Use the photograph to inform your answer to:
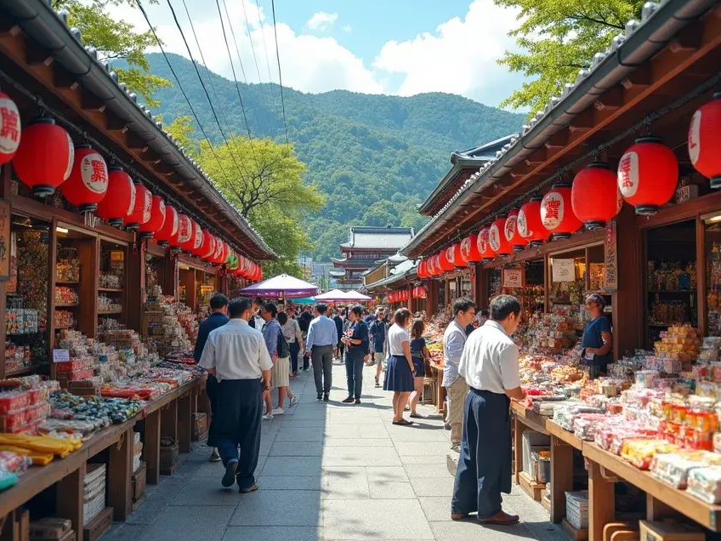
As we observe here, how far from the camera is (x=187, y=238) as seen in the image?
11.7 m

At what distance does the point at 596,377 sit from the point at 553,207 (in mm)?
2086

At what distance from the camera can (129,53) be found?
2218 centimetres

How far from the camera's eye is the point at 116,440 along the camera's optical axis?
619 cm

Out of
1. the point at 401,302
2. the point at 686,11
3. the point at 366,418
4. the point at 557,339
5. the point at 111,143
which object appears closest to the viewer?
the point at 686,11

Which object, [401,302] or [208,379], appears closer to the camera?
[208,379]

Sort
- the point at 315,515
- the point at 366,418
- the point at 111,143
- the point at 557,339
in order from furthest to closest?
the point at 366,418 → the point at 557,339 → the point at 111,143 → the point at 315,515

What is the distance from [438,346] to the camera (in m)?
15.0

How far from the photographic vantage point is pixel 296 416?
1294 cm

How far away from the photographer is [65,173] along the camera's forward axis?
5.40 metres

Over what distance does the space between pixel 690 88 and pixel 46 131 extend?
508 centimetres

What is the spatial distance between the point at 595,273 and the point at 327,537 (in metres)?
5.64

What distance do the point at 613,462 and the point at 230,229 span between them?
14287 mm

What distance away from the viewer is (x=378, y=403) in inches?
588

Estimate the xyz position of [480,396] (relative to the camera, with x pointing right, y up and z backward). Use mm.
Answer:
(1105, -1160, -6423)

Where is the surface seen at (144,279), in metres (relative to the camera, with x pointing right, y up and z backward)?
(-3.68, -0.15, -11.72)

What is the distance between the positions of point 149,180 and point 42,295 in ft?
9.65

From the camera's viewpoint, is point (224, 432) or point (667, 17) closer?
point (667, 17)

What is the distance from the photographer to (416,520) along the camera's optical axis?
661cm

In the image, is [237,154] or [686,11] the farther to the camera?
[237,154]

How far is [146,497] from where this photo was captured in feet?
24.3

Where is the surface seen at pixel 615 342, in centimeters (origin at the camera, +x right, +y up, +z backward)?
(290, -81, -795)

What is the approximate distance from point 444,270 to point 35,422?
1294cm
